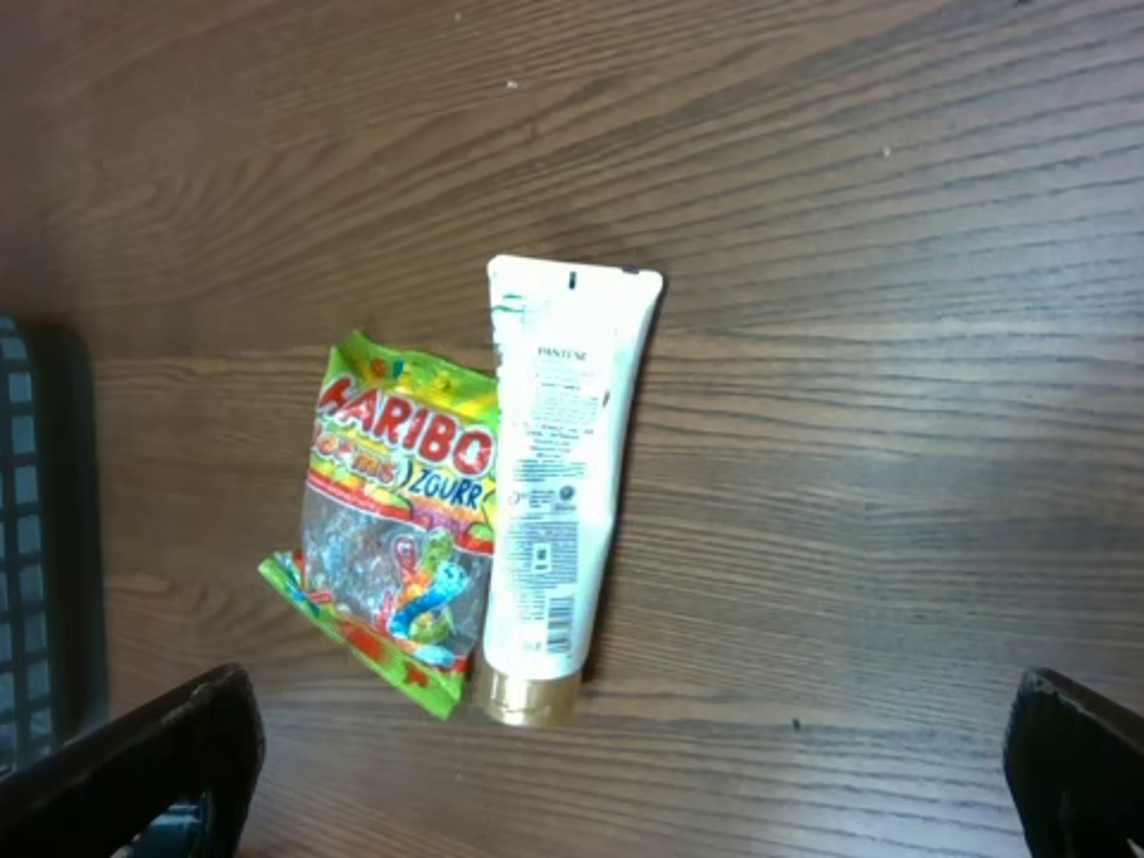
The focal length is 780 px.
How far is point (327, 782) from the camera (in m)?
0.493
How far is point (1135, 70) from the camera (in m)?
0.262
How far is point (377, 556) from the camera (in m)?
0.402
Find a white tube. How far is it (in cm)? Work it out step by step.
Pixel: (570, 308)
Edge pixels: (527, 723), (576, 265)
Apparent size = sqrt((576 - 527)**2 + (723 - 265)**2) = 461 px
Actual size ~ 21.0 cm
Distance from the camera = focal length * actual size / apparent size = 780 * 21.0 / 461 = 35.5 cm
